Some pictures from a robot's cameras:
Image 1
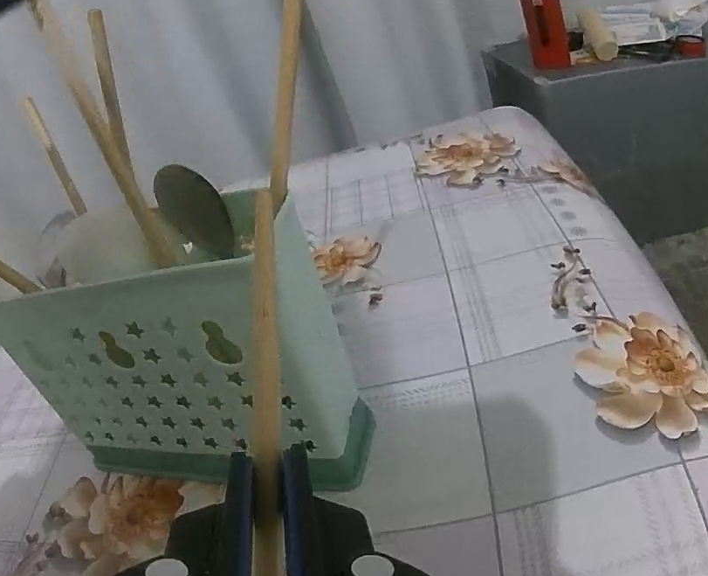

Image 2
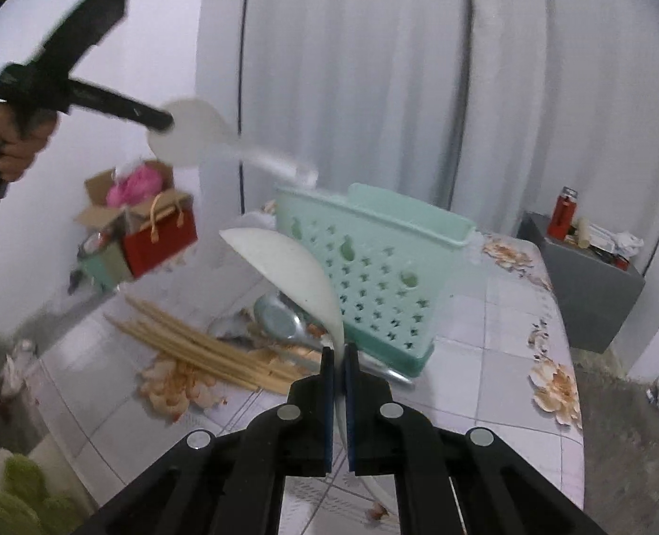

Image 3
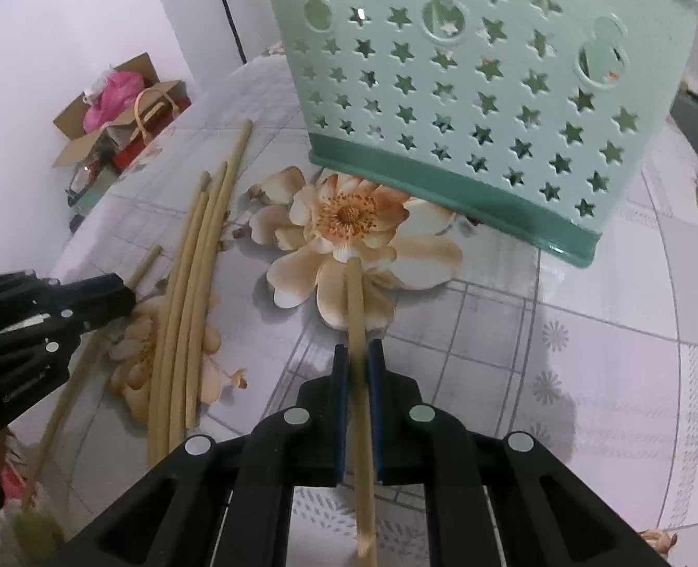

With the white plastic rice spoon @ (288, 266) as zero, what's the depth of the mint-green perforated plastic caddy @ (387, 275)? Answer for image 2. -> 136 millimetres
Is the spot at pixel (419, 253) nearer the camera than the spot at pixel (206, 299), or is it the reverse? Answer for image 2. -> the spot at pixel (419, 253)
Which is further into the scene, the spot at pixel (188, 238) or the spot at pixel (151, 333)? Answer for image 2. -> the spot at pixel (188, 238)
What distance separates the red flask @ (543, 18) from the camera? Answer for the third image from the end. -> 914 millimetres
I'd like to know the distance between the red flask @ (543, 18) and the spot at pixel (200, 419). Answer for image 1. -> 997 millimetres
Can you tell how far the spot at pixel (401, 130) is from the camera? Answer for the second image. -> 1044 millimetres
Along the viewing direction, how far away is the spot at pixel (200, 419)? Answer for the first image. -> 261 millimetres
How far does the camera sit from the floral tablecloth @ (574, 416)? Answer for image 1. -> 264 millimetres
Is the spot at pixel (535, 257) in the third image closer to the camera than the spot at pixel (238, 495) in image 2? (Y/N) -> N
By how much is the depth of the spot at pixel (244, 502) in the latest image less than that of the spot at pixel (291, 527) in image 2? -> 91 millimetres
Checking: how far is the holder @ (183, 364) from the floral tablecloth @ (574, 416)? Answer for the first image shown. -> 201 millimetres
